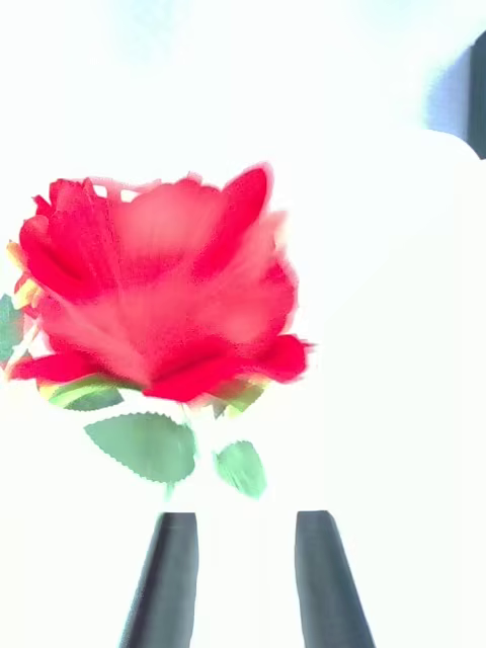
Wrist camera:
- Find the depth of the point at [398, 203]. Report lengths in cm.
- Approx. 38.8 cm.
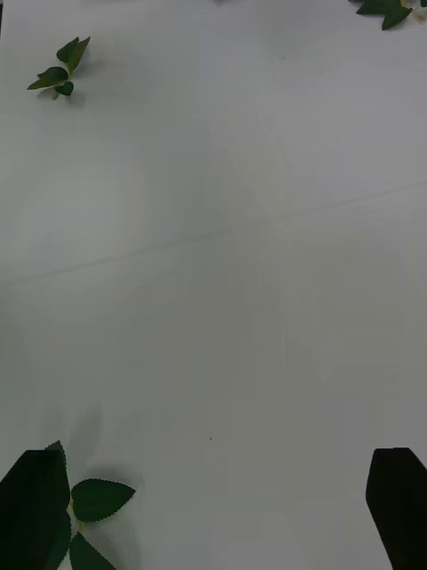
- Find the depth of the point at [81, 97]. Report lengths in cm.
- Approx. 51.9 cm.
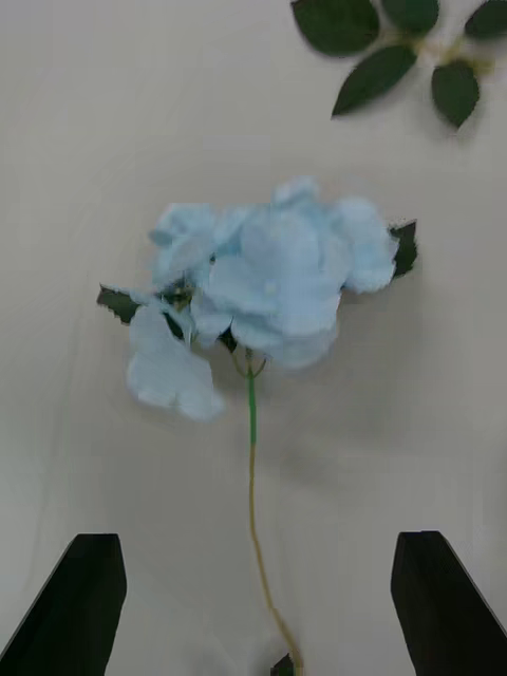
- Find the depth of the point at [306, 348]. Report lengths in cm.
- Approx. 19.9 cm.
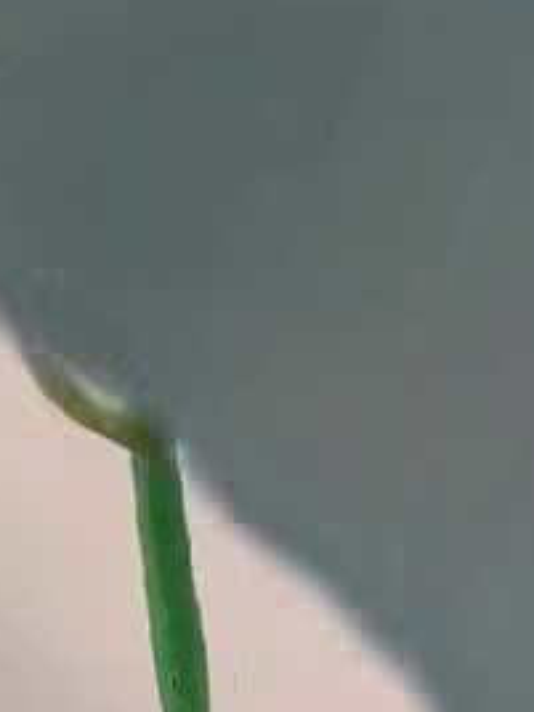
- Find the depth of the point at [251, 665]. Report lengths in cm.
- Approx. 33.6 cm.
